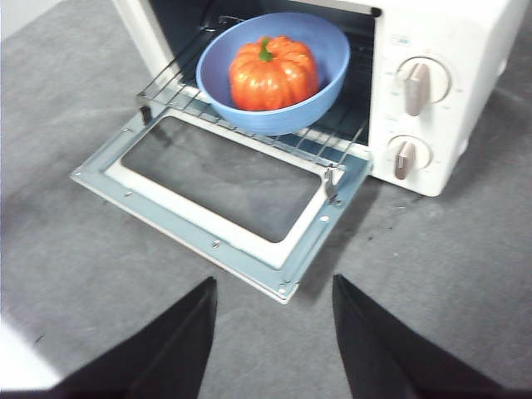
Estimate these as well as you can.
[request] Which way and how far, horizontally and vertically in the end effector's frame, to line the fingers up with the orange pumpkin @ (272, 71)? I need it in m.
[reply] It's 0.001 m left and 0.058 m up in the gripper's frame.
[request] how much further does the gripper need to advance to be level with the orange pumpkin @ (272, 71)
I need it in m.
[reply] 0.230 m in the pointing direction.
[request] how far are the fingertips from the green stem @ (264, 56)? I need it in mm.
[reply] 248 mm away.
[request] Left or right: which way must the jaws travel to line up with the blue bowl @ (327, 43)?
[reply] For the blue bowl @ (327, 43), it's right.
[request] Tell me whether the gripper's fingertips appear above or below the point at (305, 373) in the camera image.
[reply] In the camera image, the gripper's fingertips are above the point at (305, 373).
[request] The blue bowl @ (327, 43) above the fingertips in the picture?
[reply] Yes.
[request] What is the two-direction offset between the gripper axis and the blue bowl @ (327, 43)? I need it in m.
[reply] The in-plane displacement from the gripper axis to the blue bowl @ (327, 43) amounts to 0.049 m right and 0.080 m up.
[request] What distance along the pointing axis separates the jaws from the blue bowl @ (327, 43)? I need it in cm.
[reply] Around 25.9 cm forward.
